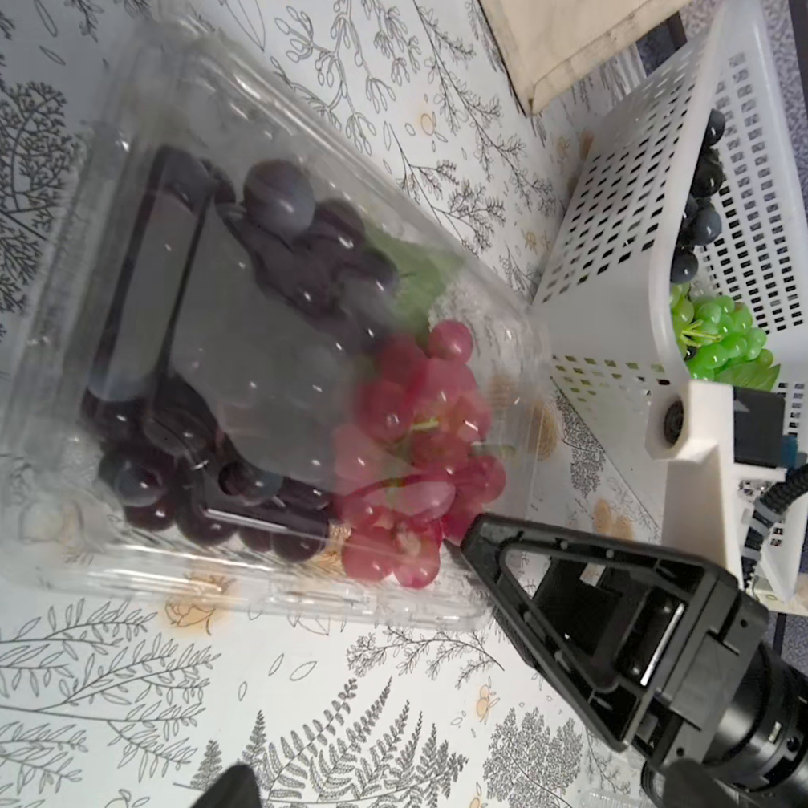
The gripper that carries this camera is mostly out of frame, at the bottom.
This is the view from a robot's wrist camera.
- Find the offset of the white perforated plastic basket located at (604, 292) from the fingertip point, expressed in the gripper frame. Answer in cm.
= 7.5 right, then 4.3 up, then 22.0 forward
